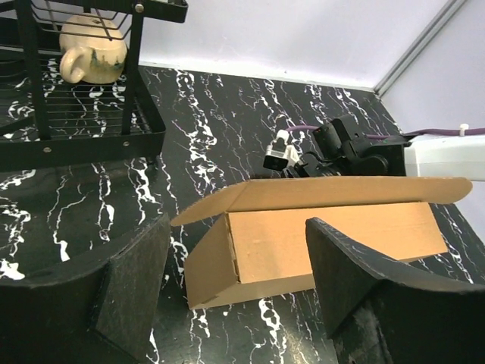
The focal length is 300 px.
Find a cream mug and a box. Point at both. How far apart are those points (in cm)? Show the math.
Cream mug: at (93, 60), depth ~ 47.4 cm
Box: at (251, 257), depth ~ 24.1 cm
Gap across the image ~ 36.1 cm
Depth gap = 47.4 - 24.1 = 23.3 cm
Total distance = sqrt(gap across the image**2 + depth gap**2) = sqrt(36.1**2 + 23.3**2) = 43.0 cm
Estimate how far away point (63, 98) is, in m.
0.489
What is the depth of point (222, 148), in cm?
55.1
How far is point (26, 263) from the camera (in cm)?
34.2
